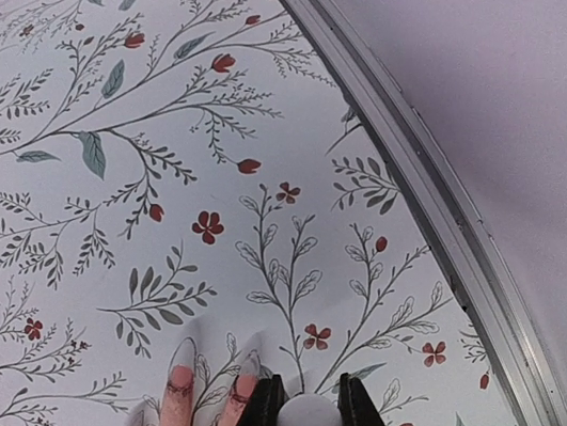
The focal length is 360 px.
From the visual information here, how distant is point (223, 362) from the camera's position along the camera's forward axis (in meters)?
0.171

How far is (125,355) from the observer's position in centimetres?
17.2

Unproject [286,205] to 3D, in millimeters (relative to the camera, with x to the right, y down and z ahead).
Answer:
(2, -4, 191)

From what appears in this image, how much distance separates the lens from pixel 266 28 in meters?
0.224

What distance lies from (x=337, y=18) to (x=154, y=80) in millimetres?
154

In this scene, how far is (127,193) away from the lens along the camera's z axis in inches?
7.69

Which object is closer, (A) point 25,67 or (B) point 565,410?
(B) point 565,410

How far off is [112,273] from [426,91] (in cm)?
23.2

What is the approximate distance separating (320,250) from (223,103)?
10.4cm

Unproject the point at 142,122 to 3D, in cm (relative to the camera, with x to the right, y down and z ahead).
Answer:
(-8.7, -5.5, 20.7)

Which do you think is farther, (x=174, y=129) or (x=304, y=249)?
(x=174, y=129)

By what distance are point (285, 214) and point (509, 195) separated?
5.51 inches

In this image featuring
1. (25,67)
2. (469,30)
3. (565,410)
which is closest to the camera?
(469,30)

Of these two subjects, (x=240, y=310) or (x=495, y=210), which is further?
(x=495, y=210)

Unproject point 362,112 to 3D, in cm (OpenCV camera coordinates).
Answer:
(5.0, -6.4, 22.4)

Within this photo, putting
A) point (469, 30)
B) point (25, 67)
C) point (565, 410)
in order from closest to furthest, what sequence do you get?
point (469, 30)
point (565, 410)
point (25, 67)

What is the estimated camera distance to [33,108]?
8.48 inches

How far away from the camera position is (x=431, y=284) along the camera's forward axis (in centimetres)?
17.7

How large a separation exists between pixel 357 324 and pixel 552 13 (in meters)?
0.174

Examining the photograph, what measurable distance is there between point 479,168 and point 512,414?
15.6 cm

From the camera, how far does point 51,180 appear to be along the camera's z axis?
20.0 cm

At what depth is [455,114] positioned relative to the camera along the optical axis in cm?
21.4

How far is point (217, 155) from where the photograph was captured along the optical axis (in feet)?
0.655
